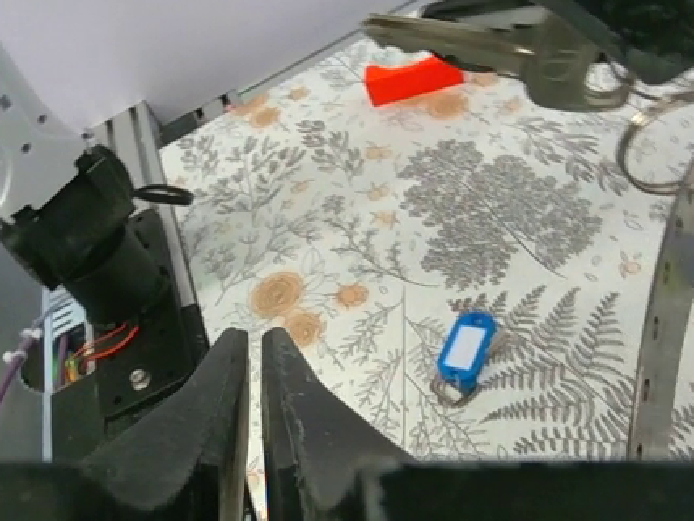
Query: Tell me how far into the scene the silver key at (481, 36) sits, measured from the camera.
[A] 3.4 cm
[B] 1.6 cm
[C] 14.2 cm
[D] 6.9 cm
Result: C
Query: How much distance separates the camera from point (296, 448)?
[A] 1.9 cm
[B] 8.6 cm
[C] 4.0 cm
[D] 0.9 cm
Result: B
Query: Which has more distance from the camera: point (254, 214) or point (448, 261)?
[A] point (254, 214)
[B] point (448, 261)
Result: A
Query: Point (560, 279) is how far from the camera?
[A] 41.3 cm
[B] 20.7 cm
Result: A
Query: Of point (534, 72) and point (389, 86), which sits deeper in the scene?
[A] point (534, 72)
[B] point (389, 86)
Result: B
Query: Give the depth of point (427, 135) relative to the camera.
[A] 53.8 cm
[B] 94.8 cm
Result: A
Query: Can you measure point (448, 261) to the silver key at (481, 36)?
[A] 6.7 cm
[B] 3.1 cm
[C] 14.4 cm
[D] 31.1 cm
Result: D
